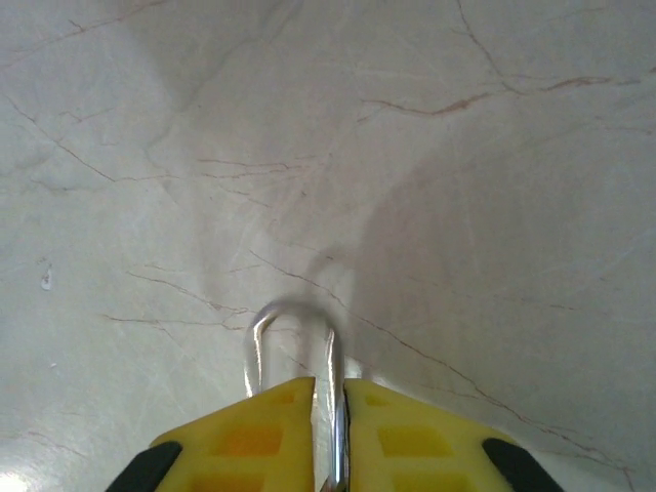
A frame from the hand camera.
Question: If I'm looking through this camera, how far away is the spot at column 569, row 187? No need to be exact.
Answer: The depth of the spot at column 569, row 187 is 3 inches.

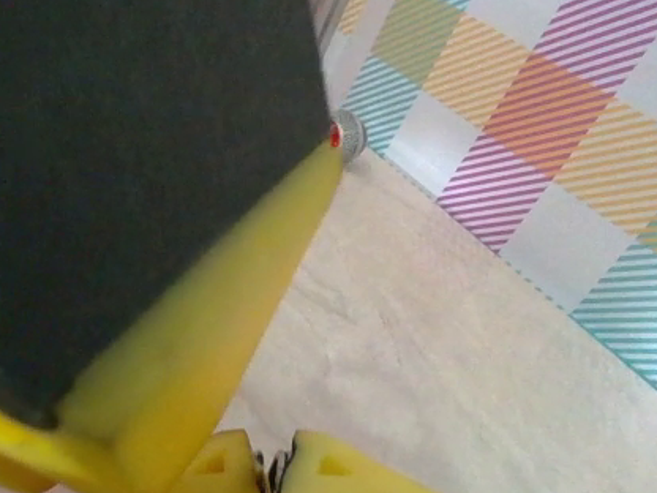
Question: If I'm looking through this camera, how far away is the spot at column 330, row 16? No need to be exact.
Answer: The depth of the spot at column 330, row 16 is 29 inches.

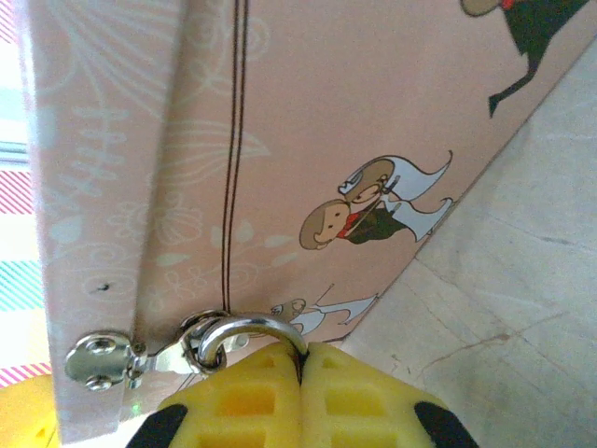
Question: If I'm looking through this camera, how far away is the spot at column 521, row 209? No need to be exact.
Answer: The depth of the spot at column 521, row 209 is 3 inches.

